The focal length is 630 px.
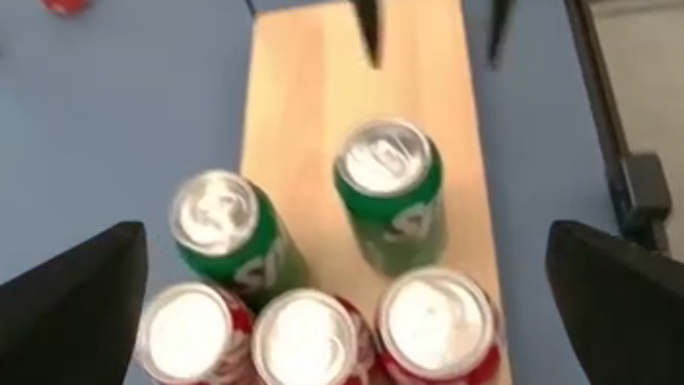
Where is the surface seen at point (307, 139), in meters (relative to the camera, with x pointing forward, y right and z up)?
(0.524, -0.029, 0.045)

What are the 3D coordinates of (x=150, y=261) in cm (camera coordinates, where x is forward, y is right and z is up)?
(55.2, -17.0, -6.1)

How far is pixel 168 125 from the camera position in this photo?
2.040 feet

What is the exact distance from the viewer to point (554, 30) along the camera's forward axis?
58.3 cm

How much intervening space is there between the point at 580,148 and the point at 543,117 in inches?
1.60

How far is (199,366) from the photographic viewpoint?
32.7 centimetres

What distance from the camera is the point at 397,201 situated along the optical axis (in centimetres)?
35.4

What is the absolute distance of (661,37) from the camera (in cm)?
157.3

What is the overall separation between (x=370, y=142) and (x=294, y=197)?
0.147 m

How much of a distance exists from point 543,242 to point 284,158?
0.211 metres

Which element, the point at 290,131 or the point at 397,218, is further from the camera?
the point at 290,131

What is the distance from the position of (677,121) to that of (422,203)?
51.95 inches

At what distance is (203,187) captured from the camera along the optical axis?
14.68 inches

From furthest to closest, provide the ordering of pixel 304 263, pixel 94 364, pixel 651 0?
1. pixel 651 0
2. pixel 304 263
3. pixel 94 364

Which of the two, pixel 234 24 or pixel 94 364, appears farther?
pixel 234 24

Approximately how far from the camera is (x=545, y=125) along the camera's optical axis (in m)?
0.538

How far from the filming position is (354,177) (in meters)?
0.358

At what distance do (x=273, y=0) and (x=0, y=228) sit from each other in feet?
1.209

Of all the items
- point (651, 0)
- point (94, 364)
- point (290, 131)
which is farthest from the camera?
point (651, 0)

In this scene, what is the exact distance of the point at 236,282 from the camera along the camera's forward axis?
373 millimetres

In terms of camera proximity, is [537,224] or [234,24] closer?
[537,224]

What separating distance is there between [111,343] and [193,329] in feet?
0.843

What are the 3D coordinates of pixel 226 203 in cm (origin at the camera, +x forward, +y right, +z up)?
(36.4, -6.8, -0.6)
